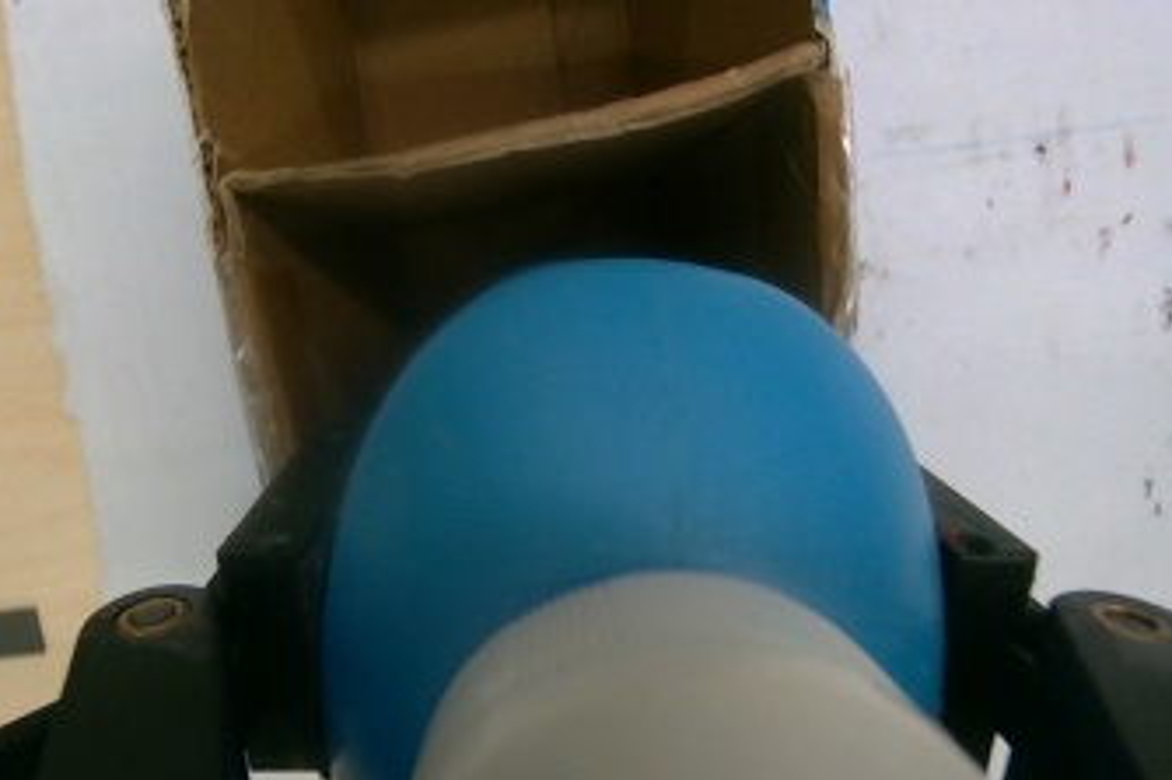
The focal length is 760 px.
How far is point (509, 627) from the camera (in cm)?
6.6
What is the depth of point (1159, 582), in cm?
30.7
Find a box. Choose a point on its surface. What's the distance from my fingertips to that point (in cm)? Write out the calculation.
Where the fingertips would meet: pixel (583, 465), depth ≈ 11.2 cm
Box: pixel (652, 113), depth ≈ 12.0 cm
Forward = object depth - fingertip depth = 12.0 - 11.2 = 0.8 cm
Right of the fingertips ≈ 1.2 cm
Down from the fingertips ≈ -5.5 cm
Straight-line distance = √(forward² + right² + down²) = √(0.8² + 1.2² + (-5.5)²) = 5.7 cm
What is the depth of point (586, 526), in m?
0.068
